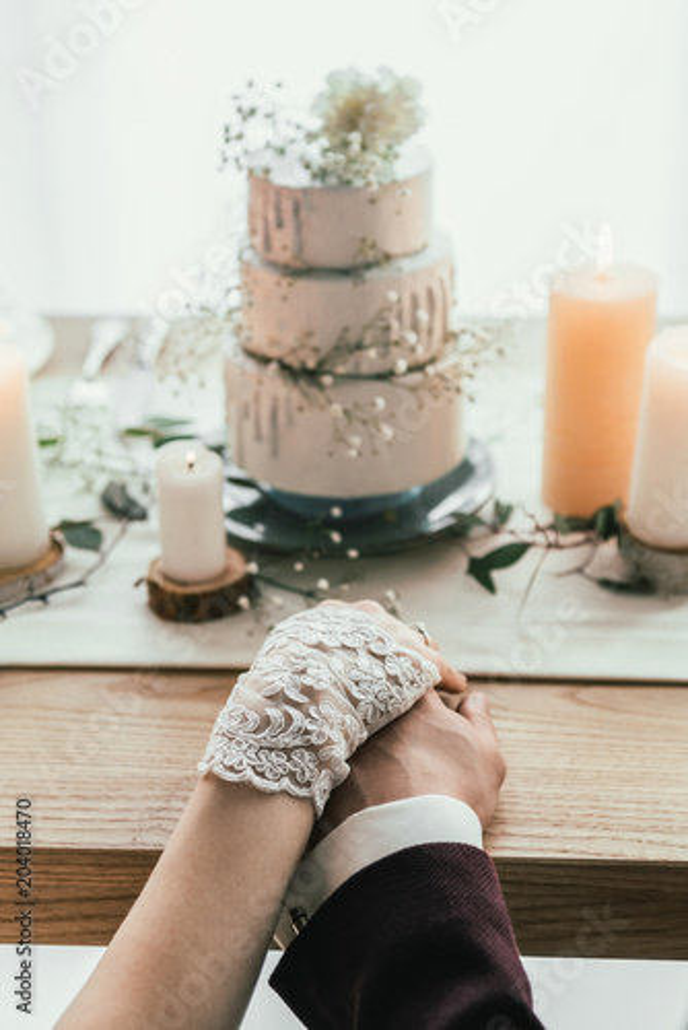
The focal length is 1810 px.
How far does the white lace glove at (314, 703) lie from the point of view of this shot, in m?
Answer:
1.058 m
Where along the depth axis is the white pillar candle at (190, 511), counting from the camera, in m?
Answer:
1.219 m
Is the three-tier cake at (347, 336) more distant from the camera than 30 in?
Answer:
yes
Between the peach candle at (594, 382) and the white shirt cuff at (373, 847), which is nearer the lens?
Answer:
the white shirt cuff
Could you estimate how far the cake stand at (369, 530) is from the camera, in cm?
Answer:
128.7 cm
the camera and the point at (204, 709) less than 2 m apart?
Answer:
yes
